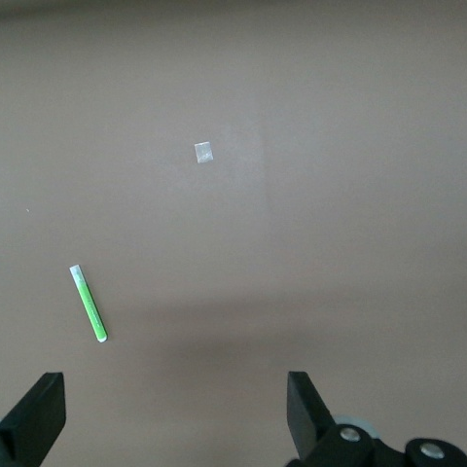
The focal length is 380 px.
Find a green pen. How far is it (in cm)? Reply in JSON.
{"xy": [77, 274], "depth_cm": 61.3}
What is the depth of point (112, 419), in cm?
63.2
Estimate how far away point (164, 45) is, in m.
0.579
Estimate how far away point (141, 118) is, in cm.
59.1
